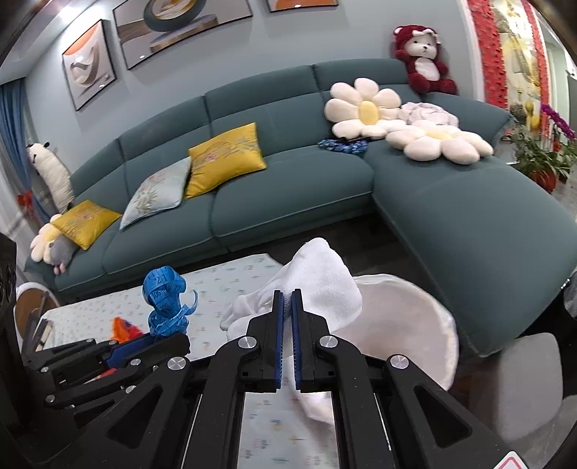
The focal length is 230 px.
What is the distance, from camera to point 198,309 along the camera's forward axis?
1.459 ft

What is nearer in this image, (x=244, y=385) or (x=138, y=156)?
(x=244, y=385)

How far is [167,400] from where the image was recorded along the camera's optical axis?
44 millimetres

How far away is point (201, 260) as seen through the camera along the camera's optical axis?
1.001 metres

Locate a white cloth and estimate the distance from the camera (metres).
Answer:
(320, 278), 0.139 metres

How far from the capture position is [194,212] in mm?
941

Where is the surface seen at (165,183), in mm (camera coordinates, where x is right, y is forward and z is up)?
(-631, 1028, 266)

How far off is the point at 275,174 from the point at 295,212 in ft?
0.668

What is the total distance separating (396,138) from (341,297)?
94.8 cm

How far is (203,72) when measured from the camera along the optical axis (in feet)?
3.826

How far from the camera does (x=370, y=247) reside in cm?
106.8

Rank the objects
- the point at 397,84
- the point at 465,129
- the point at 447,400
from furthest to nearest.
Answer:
the point at 397,84, the point at 465,129, the point at 447,400

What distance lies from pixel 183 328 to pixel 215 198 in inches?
36.22

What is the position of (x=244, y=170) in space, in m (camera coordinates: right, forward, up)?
(-0.201, 1.012, 0.297)

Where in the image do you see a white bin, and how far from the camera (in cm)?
[415, 325], 34.7 cm

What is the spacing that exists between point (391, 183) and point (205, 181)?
0.826 metres

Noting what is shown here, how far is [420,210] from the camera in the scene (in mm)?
595

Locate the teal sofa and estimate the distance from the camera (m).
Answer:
(287, 201), 0.877 m

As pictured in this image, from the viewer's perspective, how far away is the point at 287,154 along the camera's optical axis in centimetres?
114.7

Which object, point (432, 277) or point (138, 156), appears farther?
point (138, 156)
